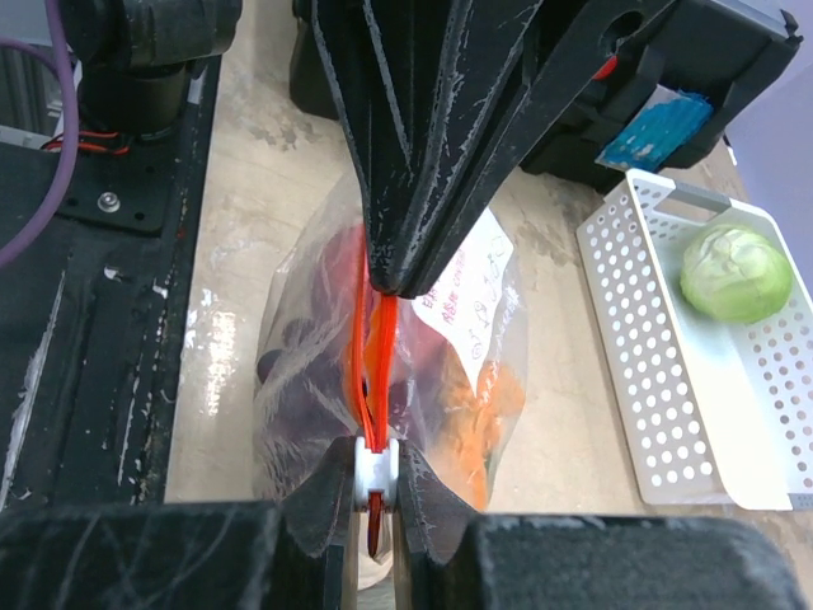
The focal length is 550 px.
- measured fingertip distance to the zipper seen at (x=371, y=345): 2.8 centimetres
